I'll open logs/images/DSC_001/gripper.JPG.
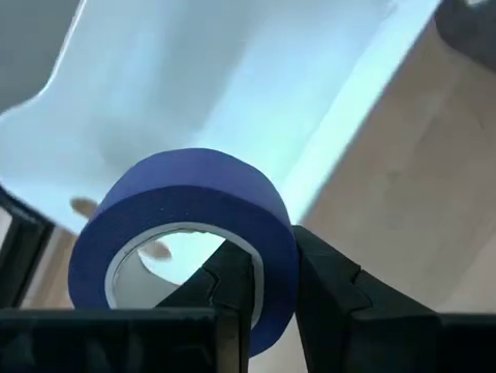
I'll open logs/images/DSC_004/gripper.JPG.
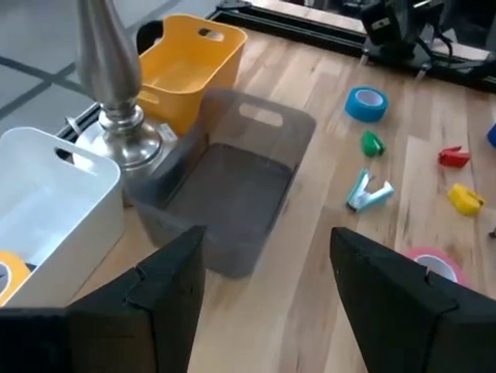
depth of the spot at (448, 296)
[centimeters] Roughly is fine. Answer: ~6 centimetres.
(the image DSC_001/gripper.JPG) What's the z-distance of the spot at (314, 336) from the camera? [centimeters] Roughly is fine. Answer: ~7 centimetres.
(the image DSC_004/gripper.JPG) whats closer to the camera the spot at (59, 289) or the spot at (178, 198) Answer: The spot at (59, 289).
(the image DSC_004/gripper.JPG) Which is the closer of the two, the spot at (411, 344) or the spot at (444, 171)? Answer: The spot at (411, 344).
